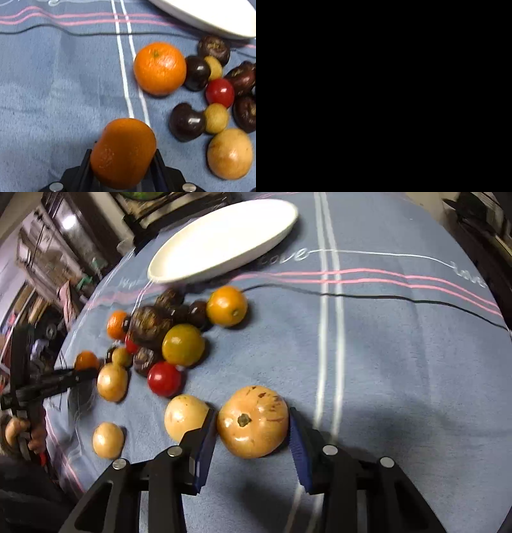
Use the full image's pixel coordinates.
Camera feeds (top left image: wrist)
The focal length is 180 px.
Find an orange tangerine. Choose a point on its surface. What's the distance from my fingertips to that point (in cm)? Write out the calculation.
Where the fingertips would meet: at (121, 154), depth: about 13.1 cm
Orange tangerine: at (123, 152), depth: about 9.3 cm
Forward = object depth - fingertip depth = 9.3 - 13.1 = -3.8 cm
Right of the fingertips: about 0.1 cm
Down from the fingertips: about -1.1 cm
Distance = sqrt(forward^2 + right^2 + down^2) = sqrt((-3.8)^2 + 0.1^2 + (-1.1)^2) = 4.0 cm
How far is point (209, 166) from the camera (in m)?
0.134
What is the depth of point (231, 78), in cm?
16.2
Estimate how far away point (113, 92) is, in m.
0.158
